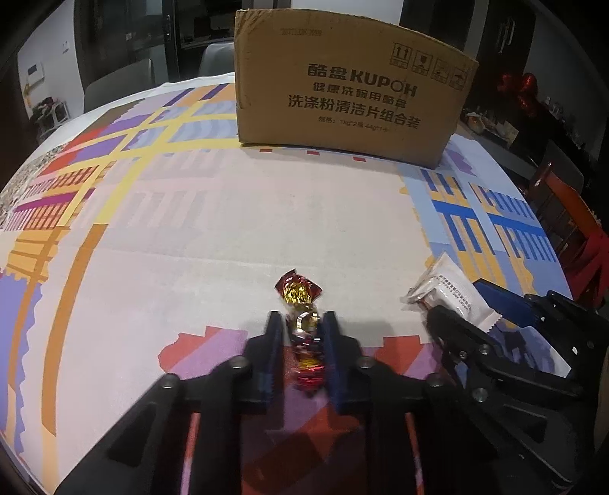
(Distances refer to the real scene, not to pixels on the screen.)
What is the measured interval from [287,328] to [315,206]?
0.326ft

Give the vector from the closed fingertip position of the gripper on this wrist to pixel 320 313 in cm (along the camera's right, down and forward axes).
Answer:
(1.1, -0.3, 0.2)

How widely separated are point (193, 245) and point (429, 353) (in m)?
0.172

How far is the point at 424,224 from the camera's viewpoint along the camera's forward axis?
0.182m

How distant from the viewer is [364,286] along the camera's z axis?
0.145m

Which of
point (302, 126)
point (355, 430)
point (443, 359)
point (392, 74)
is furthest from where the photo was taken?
point (302, 126)

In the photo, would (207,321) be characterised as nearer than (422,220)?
Yes

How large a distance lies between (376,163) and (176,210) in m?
0.202

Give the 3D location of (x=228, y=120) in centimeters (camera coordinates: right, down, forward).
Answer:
(-10.0, -19.2, 27.1)

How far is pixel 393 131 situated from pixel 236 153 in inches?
6.46

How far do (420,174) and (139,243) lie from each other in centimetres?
28.2

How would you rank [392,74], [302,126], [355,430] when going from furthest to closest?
1. [302,126]
2. [392,74]
3. [355,430]

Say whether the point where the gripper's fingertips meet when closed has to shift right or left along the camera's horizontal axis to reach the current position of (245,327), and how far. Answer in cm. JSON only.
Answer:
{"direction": "left", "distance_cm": 3.1}

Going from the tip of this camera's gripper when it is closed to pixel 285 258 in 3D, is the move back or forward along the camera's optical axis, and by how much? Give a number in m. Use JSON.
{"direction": "forward", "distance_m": 0.022}

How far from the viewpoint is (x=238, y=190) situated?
187 millimetres

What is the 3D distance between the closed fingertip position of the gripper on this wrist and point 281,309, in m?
0.013

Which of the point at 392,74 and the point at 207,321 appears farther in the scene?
the point at 392,74

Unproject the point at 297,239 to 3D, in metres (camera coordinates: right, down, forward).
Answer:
(-0.003, -0.013, 0.162)

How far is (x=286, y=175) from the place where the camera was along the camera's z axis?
201 millimetres

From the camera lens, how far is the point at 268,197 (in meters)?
0.184

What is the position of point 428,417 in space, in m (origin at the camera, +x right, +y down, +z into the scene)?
(0.041, 0.051, 0.055)

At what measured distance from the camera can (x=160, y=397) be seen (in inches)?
2.22

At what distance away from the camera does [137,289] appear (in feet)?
0.423

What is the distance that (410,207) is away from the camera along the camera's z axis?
0.193 meters

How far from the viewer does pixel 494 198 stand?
0.229 metres

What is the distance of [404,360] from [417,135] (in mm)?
217

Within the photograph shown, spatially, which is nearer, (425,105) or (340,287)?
(340,287)
